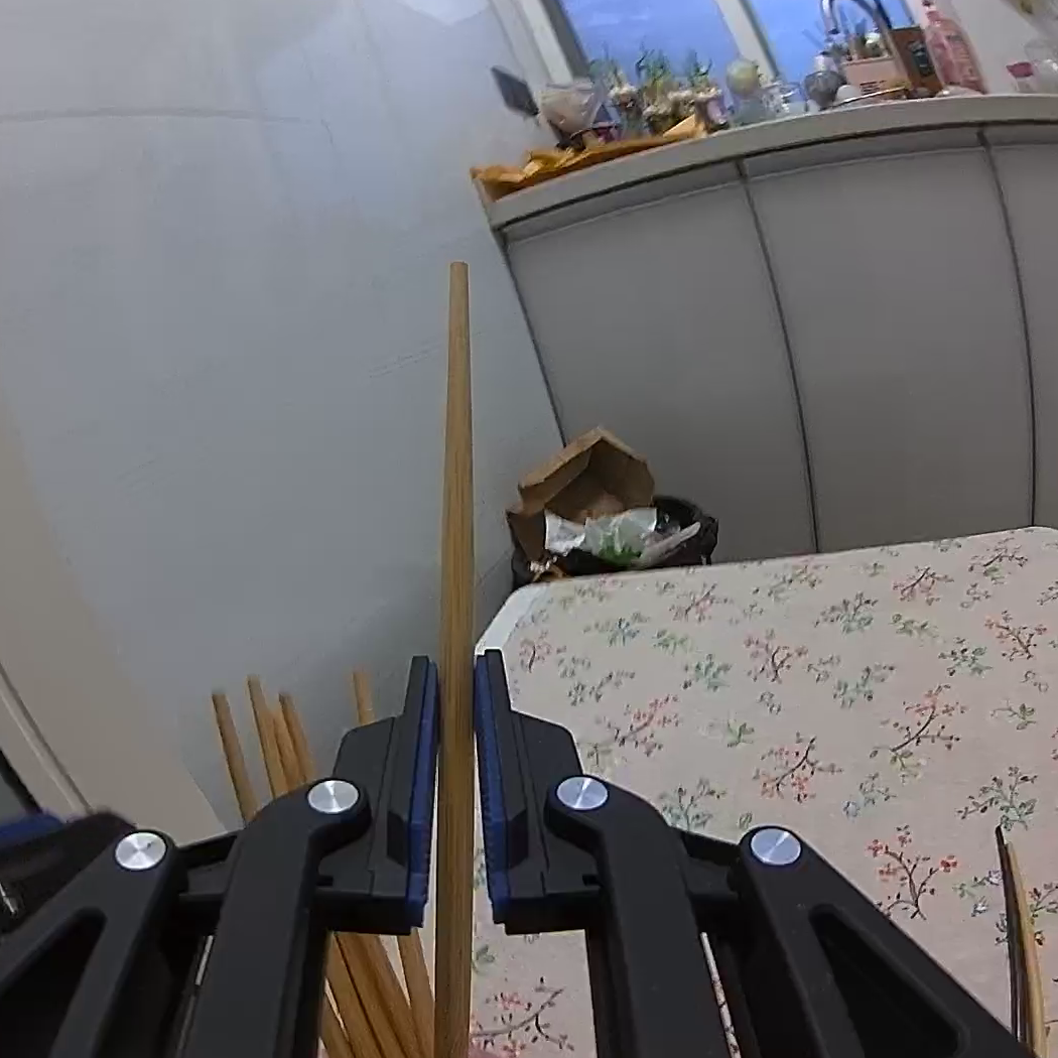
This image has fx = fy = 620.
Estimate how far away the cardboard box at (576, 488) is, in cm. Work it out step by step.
Actual size ≈ 20.9 cm
Endpoints: (507, 522), (641, 457)
Size in pixels = √((641 - 507)² + (522 - 457)²) = 149 px
Depth = focal length × actual size / size in pixels = 620 × 20.9 / 149 = 87.0 cm
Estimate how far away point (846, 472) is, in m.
0.817
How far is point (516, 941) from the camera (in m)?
0.273
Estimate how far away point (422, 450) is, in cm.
71.8
